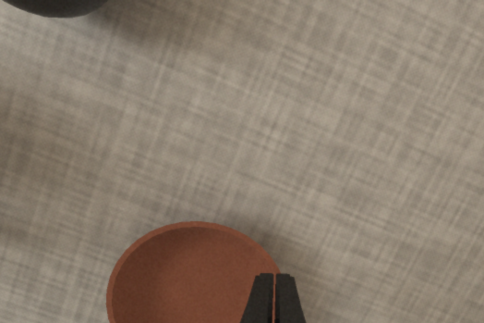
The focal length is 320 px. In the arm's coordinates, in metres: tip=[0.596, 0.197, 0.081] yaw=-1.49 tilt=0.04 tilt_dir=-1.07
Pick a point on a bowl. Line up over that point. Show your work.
Bowl: pixel (186, 280)
Where the gripper would land: (273, 240)
Offset right in the picture: about -0.049 m
Offset up in the picture: about -0.024 m
Picture right, in the arm's axes = (cos(yaw), sin(yaw)) = (cos(-1.49), sin(-1.49)) = (0.081, -0.997)
Picture up, in the arm's axes = (-sin(yaw), cos(yaw)) = (0.997, 0.081)
Move = offset right * picture right + offset up * picture up = -0.049 * (0.081, -0.997) + (-0.024) * (0.997, 0.081) = (-0.028, 0.047) m
New position = tip + move = (0.596, 0.197) + (-0.028, 0.047) = (0.568, 0.244) m
Length of the move = sqrt((-0.028)^2 + 0.047^2) = 0.055 m
Lined up to begin with (within 0.02 m)? 0.055 >= 0.02, so no
